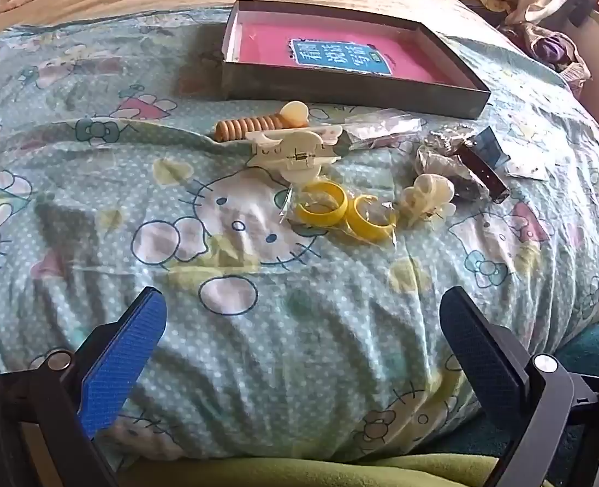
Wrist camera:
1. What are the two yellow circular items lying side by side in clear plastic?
yellow rings
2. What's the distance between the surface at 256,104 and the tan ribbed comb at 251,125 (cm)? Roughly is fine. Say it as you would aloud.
five centimetres
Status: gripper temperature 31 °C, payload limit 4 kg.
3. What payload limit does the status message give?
The payload limit is 4 kg.
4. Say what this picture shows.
A gripper is held over a cartoon-print cloth with small accessories and an open pink-lined box on it.
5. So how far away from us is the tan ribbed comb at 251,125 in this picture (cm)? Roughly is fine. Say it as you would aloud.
twenty-six centimetres
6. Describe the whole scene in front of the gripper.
A bed or similar soft surface is covered with a light blue-green cloth printed with cartoon cats, and a group of small accessories is spread across it. Behind them sits an open shallow box with a pink inside and a blue label. Two dark gripper fingers with blue pads reach in from the lower corners.
